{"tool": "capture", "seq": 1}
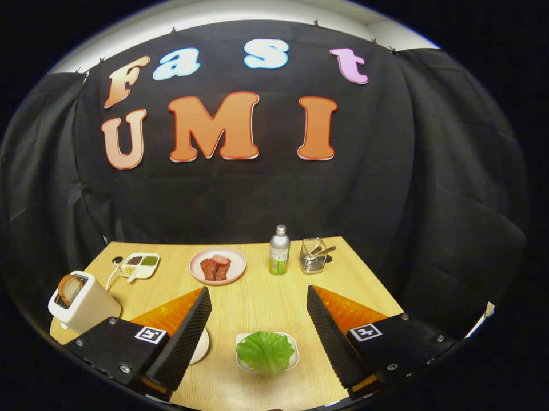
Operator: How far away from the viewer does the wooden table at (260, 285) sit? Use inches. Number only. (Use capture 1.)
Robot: 21.4
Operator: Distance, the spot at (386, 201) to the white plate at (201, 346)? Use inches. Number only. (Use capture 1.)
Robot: 38.7
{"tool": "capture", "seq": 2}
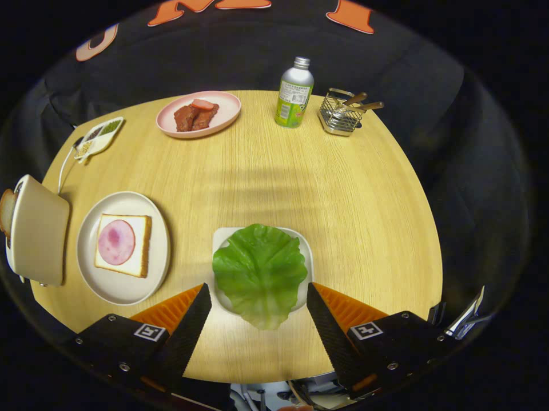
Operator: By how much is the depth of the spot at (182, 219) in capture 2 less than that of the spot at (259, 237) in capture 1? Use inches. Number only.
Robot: 23.9
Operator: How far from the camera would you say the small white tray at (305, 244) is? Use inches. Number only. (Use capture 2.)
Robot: 10.4
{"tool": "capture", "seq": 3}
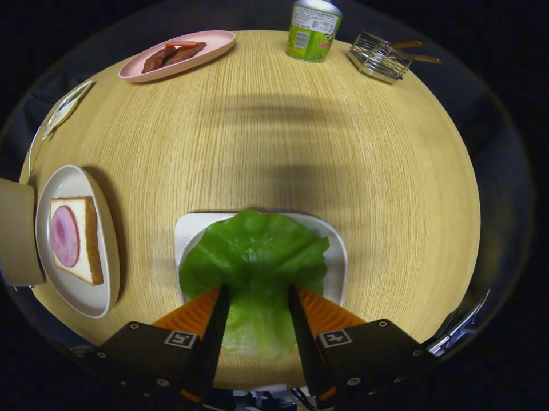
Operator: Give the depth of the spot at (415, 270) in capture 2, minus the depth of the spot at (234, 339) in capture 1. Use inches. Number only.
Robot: -2.5
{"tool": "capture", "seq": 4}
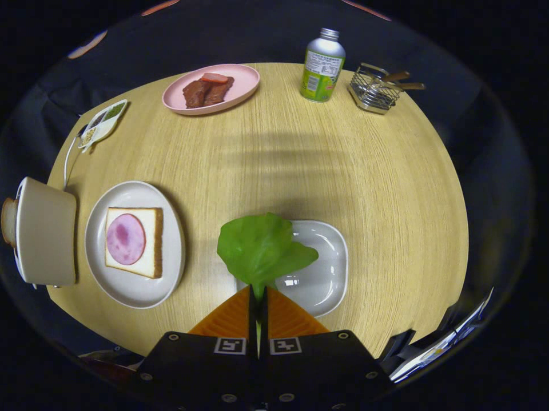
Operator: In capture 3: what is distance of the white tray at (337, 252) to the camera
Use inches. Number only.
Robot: 5.9
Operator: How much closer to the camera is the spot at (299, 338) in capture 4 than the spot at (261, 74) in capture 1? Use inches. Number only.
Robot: 20.8
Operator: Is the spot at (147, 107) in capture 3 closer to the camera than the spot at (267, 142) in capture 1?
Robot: Yes
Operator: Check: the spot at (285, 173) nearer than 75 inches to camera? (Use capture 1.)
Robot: Yes
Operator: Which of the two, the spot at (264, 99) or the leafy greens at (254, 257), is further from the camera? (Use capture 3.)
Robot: spot at (264, 99)
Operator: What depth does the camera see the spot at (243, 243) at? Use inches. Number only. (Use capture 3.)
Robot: 5.5
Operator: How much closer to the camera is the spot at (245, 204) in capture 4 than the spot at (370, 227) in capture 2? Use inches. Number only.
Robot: 2.1
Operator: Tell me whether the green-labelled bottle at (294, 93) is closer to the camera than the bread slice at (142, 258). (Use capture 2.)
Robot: No
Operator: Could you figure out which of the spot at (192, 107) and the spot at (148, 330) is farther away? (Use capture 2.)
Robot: spot at (192, 107)
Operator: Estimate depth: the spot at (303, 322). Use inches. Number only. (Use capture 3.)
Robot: 3.5
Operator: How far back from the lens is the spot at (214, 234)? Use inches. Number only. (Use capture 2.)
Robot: 10.2
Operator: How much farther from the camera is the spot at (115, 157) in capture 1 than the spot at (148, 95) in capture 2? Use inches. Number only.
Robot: 7.2
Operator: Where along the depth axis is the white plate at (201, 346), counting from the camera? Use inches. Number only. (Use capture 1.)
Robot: 11.2
